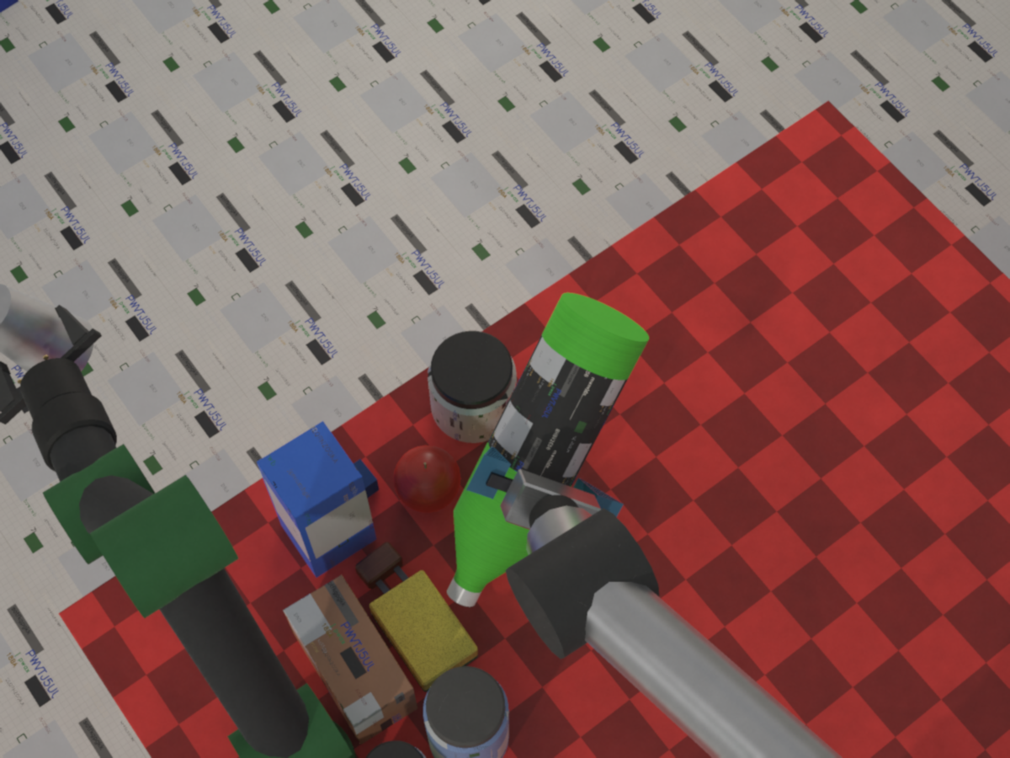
What is the depth value of the box at (351, 659), in m? Roughly is fine. Answer in a sentence.
The camera is separated from the box at (351, 659) by 1.4m.
Which of the point at (50, 293) and the sponge at (423, 629) is at the front, depth-wise? Answer in a sentence.
Of the two, the point at (50, 293) and the sponge at (423, 629), the one nearest the camera is the sponge at (423, 629).
Can you tell how far the point at (432, 629) is from the camera, in m? Roughly is fine. Answer in a sentence.
From the lens, the point at (432, 629) is about 1.5m away.
Next: the point at (61, 35) or the point at (588, 467), which is closer to the camera? Answer in a sentence.
Between the point at (61, 35) and the point at (588, 467), the one closer to the camera is the point at (588, 467).
the jar at (470, 385) further from lens than the point at (151, 316)
No
